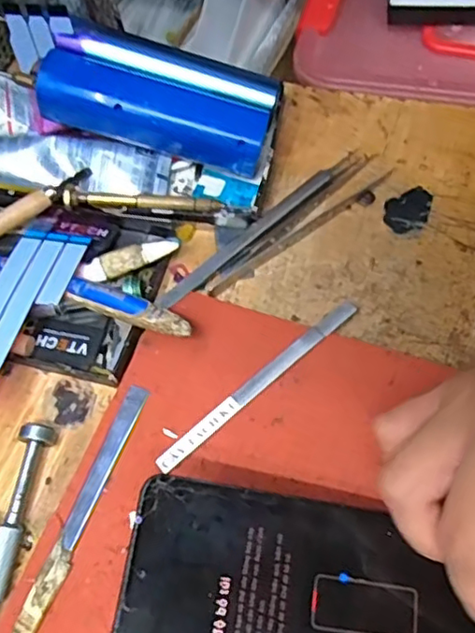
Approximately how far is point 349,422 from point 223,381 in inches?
2.67

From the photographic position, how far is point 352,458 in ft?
0.961

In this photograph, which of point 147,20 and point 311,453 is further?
point 147,20

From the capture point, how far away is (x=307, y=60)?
0.461 m

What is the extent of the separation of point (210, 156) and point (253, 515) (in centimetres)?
21.4

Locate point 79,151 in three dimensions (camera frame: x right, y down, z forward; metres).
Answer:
(-0.095, -0.099, 0.374)

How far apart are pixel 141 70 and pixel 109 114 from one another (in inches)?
1.39

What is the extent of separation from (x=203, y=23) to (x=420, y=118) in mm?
231

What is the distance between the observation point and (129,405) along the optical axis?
319 millimetres

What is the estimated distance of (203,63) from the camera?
0.374m

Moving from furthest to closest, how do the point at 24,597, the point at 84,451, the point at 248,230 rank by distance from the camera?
the point at 248,230 → the point at 84,451 → the point at 24,597

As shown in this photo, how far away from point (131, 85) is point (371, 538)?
270 millimetres

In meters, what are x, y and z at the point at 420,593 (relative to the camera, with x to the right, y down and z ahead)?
(0.073, 0.111, 0.246)

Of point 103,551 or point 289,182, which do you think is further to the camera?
point 289,182

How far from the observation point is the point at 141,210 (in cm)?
36.4

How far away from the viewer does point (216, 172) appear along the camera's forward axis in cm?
38.0

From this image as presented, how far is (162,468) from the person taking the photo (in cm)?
30.1

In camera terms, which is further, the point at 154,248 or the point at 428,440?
the point at 154,248

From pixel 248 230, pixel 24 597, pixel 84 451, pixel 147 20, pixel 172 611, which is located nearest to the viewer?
pixel 172 611

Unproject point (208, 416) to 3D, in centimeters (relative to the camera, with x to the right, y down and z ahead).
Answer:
(-1.4, 5.0, 31.0)

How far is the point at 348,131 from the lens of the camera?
387 millimetres

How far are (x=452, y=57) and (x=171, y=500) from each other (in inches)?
14.83

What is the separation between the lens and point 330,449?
29.6 centimetres
